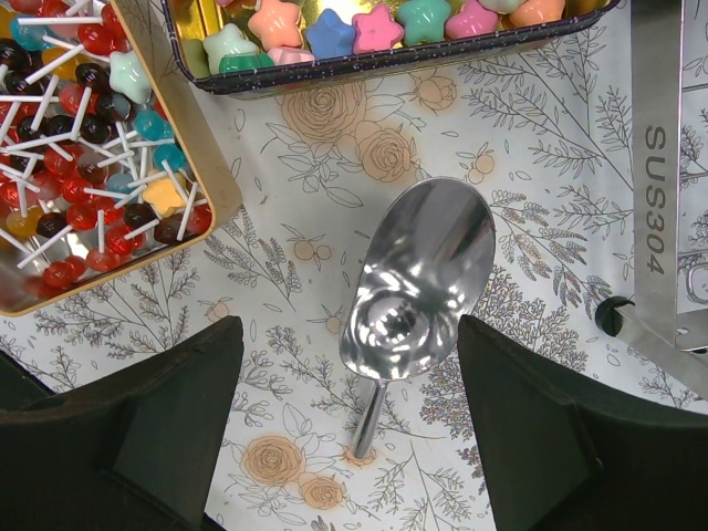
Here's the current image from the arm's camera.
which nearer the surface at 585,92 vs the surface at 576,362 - the surface at 585,92
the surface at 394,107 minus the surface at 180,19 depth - 5.0 cm
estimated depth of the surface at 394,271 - 18.7 cm
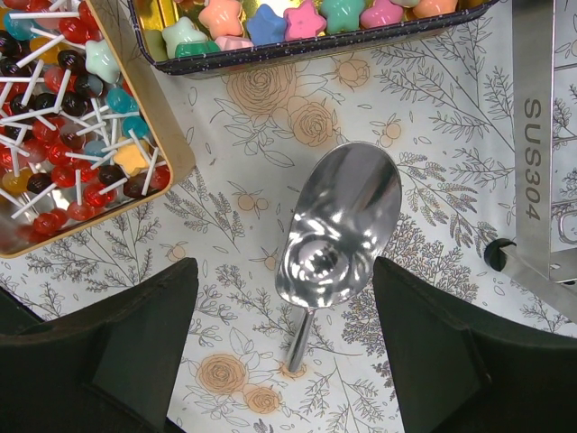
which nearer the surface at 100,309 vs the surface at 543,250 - the surface at 100,309
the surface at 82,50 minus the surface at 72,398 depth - 13.8 cm
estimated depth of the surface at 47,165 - 22.7 cm
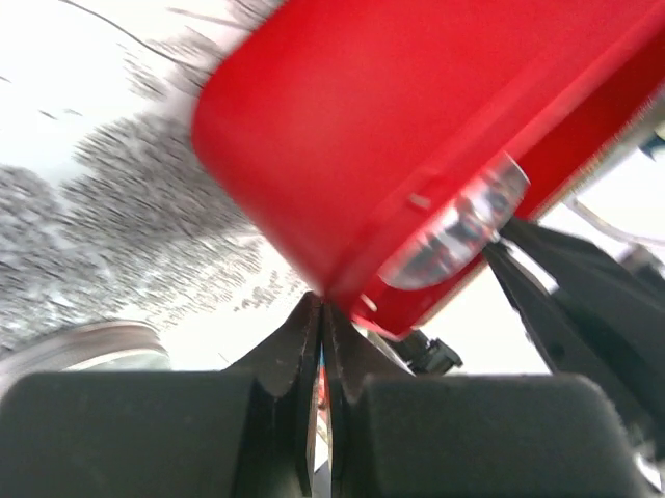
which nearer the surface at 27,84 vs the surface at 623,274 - the surface at 27,84
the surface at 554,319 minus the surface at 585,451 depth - 16.0 cm
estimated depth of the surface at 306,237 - 8.9 cm
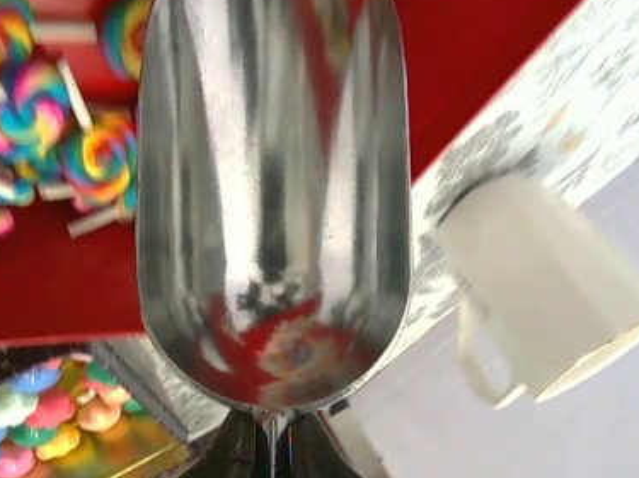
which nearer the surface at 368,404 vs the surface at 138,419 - the surface at 138,419
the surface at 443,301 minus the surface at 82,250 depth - 32.9 cm
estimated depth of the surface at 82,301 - 18.3 cm
